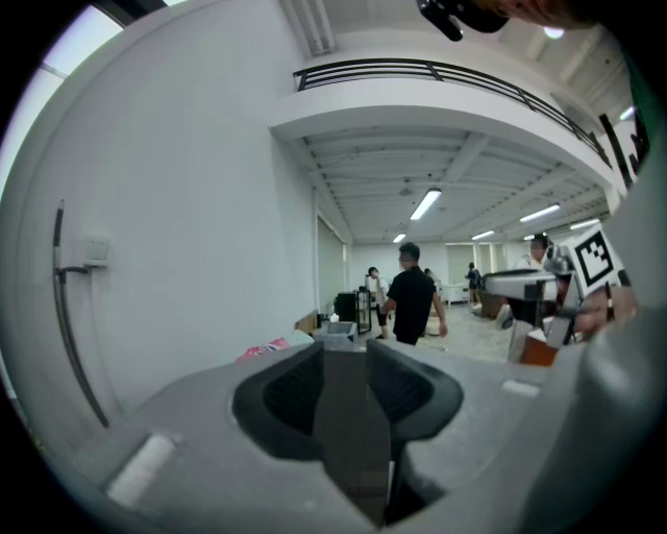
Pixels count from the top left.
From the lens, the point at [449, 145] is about 4.5 feet away.
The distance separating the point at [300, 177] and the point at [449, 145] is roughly 6.0 feet.
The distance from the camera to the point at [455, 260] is 14.3 feet.
